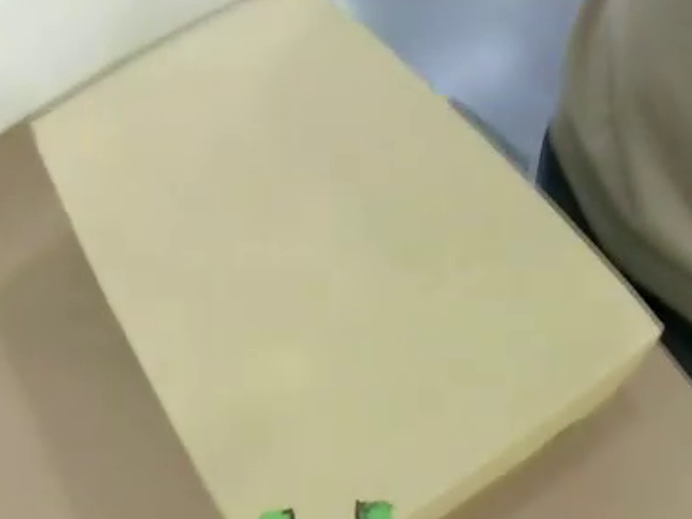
How far do you reckon the spot at pixel 455,304 is from the spot at pixel 139,278? (in inches) A rough figure will do. Format: JSON
Answer:
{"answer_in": 6}
In this picture, how far from the camera is the spot at pixel 442,457? (in inches) A rough figure will do. Format: JSON
Answer:
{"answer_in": 11}
How far would I have to move to get from the spot at pixel 203,289 to the spot at pixel 442,457 in a straight line? (in inches) A rough figure will do. Format: JSON
Answer:
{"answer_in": 6}
How long would a straight line from the spot at pixel 232,348 to the spot at pixel 110,55 be? (in inches) A rough figure will do. Format: JSON
Answer:
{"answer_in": 16}
So how far away from us is the spot at pixel 203,289 in this picture? (in inches) A rough figure will do. Format: JSON
Answer:
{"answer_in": 13}
